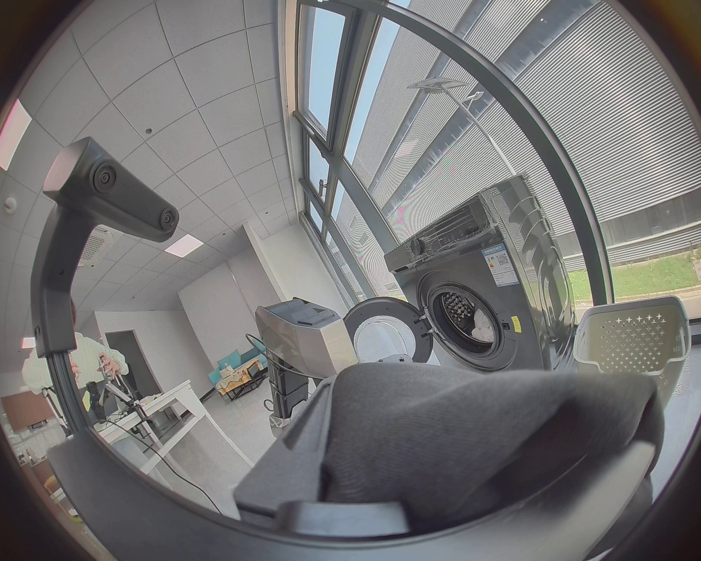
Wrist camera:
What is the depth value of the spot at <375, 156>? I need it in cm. The camera is 141.5 centimeters from the spot at <375, 156>.
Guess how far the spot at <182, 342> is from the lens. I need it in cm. The depth is 417.3 centimeters.
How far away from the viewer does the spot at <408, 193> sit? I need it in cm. The depth is 133.3 centimeters.
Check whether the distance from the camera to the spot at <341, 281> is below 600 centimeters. Yes.
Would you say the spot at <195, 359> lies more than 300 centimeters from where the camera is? Yes.
